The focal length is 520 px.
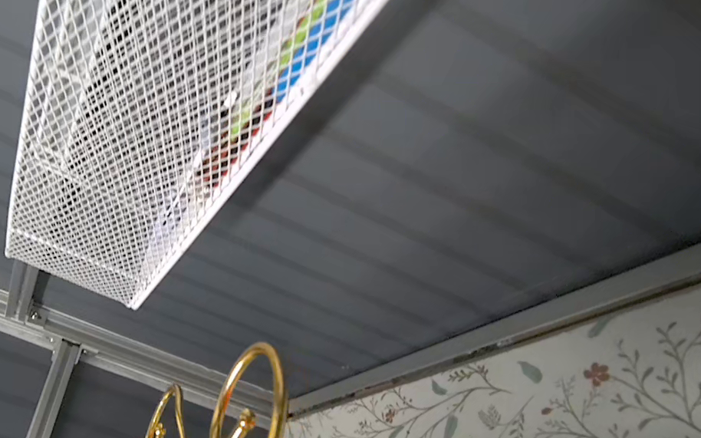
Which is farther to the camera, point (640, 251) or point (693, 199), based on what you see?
point (640, 251)

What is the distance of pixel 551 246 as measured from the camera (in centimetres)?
50.9

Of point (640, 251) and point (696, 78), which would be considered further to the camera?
point (640, 251)

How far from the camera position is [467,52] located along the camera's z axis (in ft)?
1.172

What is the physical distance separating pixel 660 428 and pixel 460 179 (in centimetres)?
20.7

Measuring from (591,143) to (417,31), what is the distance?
148 mm

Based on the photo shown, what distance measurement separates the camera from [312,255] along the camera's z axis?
539 millimetres

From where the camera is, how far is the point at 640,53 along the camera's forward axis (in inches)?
14.26

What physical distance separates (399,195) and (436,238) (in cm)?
6.8

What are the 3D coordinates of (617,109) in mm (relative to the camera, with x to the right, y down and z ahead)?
(152, -60, 394)

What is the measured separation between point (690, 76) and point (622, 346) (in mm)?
195

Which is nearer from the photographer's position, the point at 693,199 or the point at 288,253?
the point at 693,199

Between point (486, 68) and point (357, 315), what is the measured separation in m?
0.333

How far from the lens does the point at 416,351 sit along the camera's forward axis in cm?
67.4

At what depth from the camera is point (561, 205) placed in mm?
466

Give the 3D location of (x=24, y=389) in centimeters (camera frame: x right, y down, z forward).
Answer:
(-47.7, 23.8, 65.2)

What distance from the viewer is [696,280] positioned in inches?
18.45

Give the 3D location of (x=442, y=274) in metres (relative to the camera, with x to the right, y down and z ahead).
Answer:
(0.079, 0.053, 0.554)

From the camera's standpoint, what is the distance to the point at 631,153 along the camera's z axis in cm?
42.3

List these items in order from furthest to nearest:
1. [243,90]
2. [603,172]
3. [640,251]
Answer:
1. [640,251]
2. [603,172]
3. [243,90]

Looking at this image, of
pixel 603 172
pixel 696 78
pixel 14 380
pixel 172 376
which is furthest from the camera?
pixel 172 376

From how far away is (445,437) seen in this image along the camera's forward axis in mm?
566

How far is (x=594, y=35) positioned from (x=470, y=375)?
1.088ft
